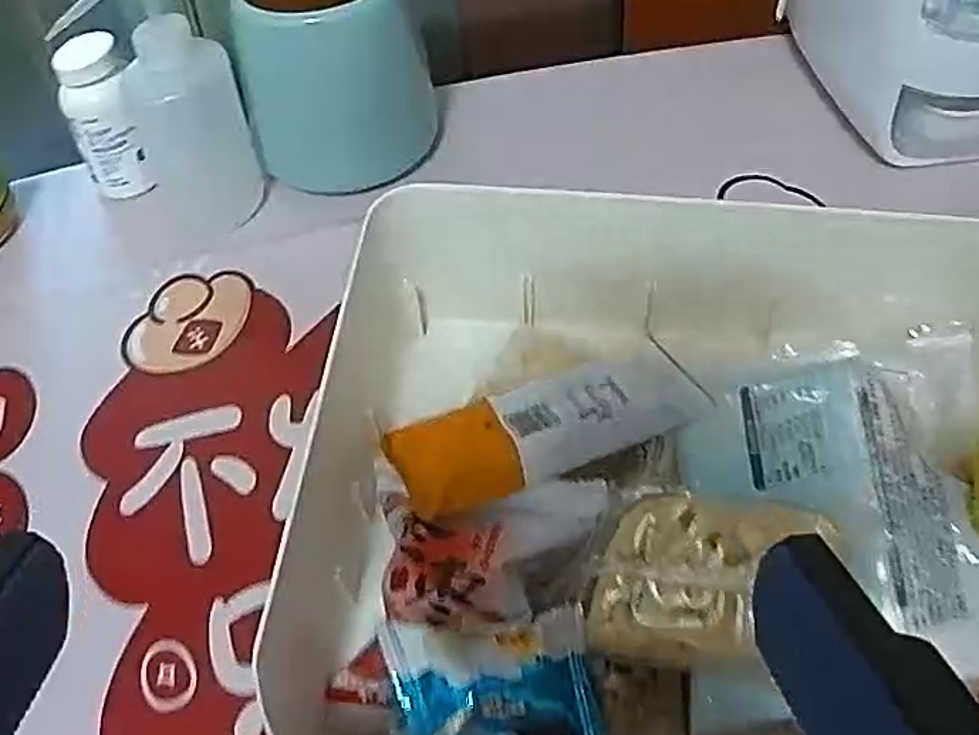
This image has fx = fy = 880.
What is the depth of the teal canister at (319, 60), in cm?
48.0
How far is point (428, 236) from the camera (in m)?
0.395
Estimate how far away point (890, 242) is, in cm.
34.8
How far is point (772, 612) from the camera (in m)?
0.105
